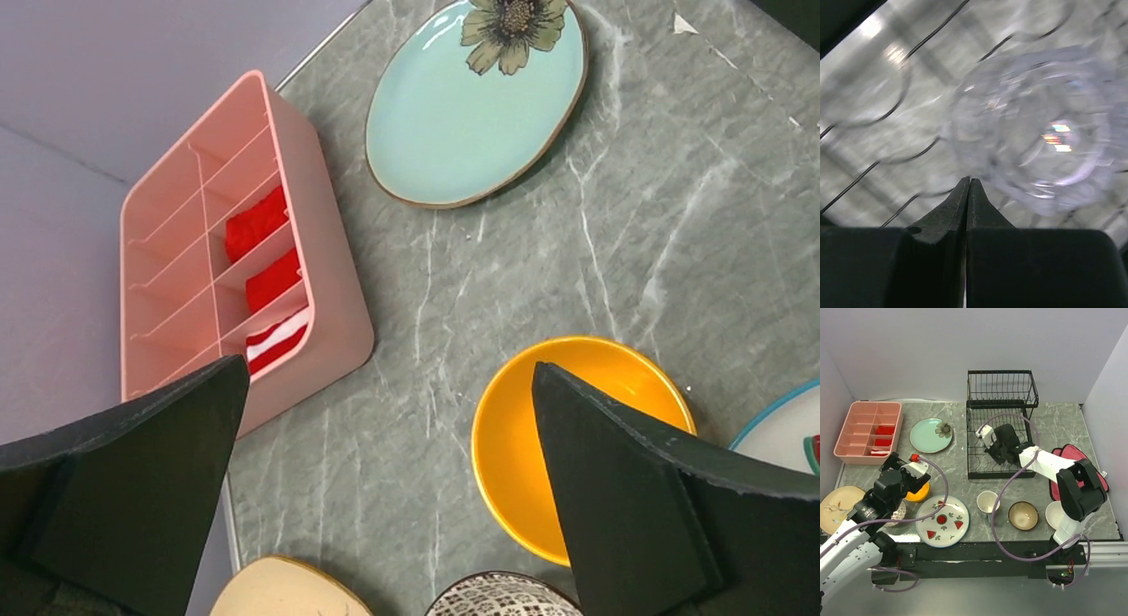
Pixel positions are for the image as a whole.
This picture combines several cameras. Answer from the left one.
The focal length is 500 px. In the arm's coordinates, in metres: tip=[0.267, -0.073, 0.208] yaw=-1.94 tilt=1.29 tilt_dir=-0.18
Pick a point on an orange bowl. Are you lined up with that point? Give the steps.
Orange bowl: pixel (518, 443)
Going straight down, the gripper lands at: (574, 437)
Error right in the image ≈ -0.023 m
Error up in the image ≈ -0.006 m
Image right, in the arm's axes = (cos(yaw), sin(yaw)) = (cos(-1.94), sin(-1.94)) = (-0.361, -0.933)
Image up, in the arm's axes = (-sin(yaw), cos(yaw)) = (0.933, -0.361)
Move = error right · image right + error up · image up = -0.023 · (-0.361, -0.933) + (-0.006) · (0.933, -0.361) = (0.003, 0.024) m
New position = tip + move = (0.267, -0.073) + (0.003, 0.024) = (0.270, -0.049) m
Distance to move = √(0.003² + 0.024²) = 0.024 m
Lined up (within 0.02 m)? 0.024 ≥ 0.02, so no
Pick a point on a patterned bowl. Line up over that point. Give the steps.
Patterned bowl: pixel (506, 597)
Going straight down, the gripper lands at: (574, 437)
Error right in the image ≈ -0.024 m
Error up in the image ≈ -0.081 m
Image right, in the arm's axes = (cos(yaw), sin(yaw)) = (cos(-1.94), sin(-1.94)) = (-0.361, -0.933)
Image up, in the arm's axes = (-sin(yaw), cos(yaw)) = (0.933, -0.361)
Move = error right · image right + error up · image up = -0.024 · (-0.361, -0.933) + (-0.081) · (0.933, -0.361) = (-0.067, 0.052) m
New position = tip + move = (0.267, -0.073) + (-0.067, 0.052) = (0.200, -0.021) m
Distance to move = √((-0.067)² + 0.052²) = 0.085 m
Lined up already (within 0.02 m)? 0.085 ≥ 0.02, so no
